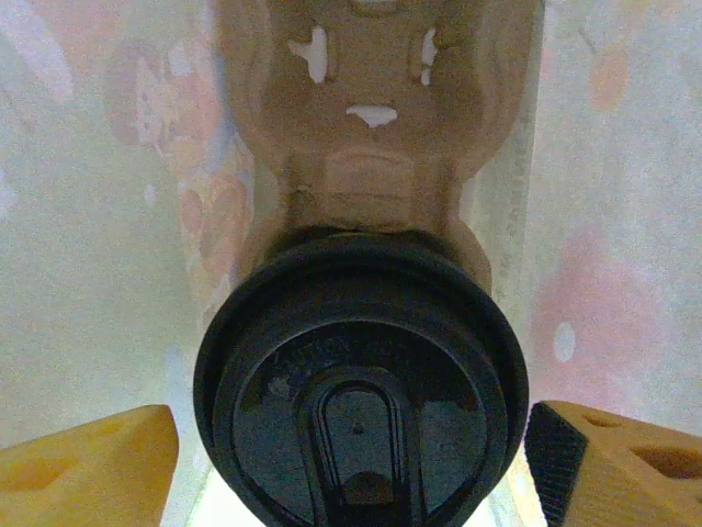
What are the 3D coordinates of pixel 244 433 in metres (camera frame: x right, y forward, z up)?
(-0.022, 0.094, -0.037)

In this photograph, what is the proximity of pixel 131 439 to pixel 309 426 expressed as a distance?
35 mm

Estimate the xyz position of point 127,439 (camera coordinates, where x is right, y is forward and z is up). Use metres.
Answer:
(-0.039, 0.075, -0.031)

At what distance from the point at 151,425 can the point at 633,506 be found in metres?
0.082

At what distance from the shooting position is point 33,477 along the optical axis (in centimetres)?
7.0

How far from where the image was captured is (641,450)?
0.069m

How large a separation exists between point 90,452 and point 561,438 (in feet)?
0.269

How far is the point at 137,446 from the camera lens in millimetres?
78

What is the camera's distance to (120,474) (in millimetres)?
73

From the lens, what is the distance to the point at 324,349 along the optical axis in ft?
0.292

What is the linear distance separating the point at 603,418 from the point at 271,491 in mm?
71

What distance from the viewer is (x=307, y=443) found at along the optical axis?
0.307 ft

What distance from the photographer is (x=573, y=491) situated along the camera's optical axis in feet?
0.249

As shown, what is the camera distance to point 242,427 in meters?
0.094
